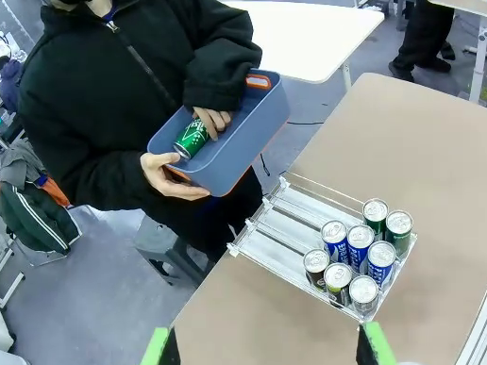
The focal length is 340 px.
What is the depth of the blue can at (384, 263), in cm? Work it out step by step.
Actual size: about 4.7 cm
Edges: (368, 263), (394, 263)
Apparent size = 394 - 368 = 26 px
Distance from the camera = focal length * actual size / apparent size = 340 * 4.7 / 26 = 61.5 cm
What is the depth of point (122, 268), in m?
2.049
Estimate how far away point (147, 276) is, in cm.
196.8
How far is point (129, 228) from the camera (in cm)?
220.5
